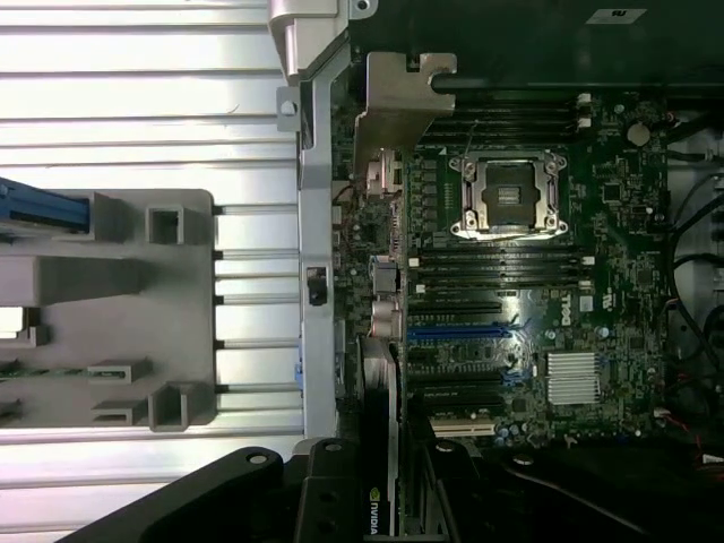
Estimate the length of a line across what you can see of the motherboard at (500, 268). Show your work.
True size ~ 30.0 cm
Opposite edges: (499, 95), (503, 446)
Size in pixels = sqrt((503 - 499)**2 + (446 - 95)**2) = 351 px
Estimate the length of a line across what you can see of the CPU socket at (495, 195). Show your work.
True size ~ 8.2 cm
Opposite edges: (462, 196), (557, 195)
Size in pixels = sqrt((557 - 462)**2 + (196 - 195)**2) = 95 px
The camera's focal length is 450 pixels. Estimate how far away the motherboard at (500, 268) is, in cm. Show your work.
Distance from the camera = focal length * true size / size in pixels = 450 * 30.0 / 351 = 38.5 cm
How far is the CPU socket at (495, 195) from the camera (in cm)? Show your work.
Distance from the camera = focal length * true size / size in pixels = 450 * 8.2 / 95 = 38.8 cm
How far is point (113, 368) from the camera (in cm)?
36.3
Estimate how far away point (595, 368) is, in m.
0.38
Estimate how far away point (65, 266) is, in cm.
27.4
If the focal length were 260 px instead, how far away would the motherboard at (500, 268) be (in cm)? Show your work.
Distance from the camera = focal length * true size / size in pixels = 260 * 30.0 / 351 = 22.2 cm
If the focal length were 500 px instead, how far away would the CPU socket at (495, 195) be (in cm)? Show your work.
Distance from the camera = focal length * true size / size in pixels = 500 * 8.2 / 95 = 43.2 cm
